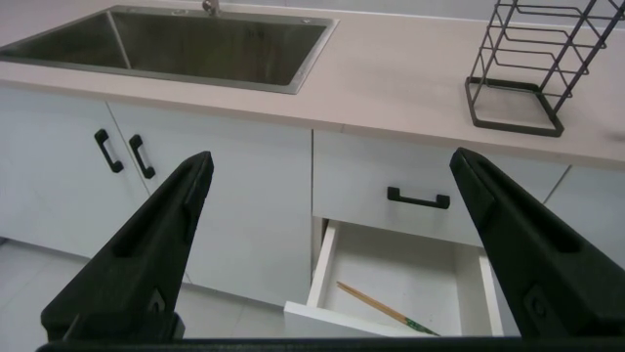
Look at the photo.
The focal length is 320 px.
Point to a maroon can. I can't tell, because I don't see any maroon can.
Do you have the chopstick in sight? Answer yes or no. yes
Let me know the depth of the open drawer located at (x=400, y=292). In mm, please. Roughly is fine. About 713mm.
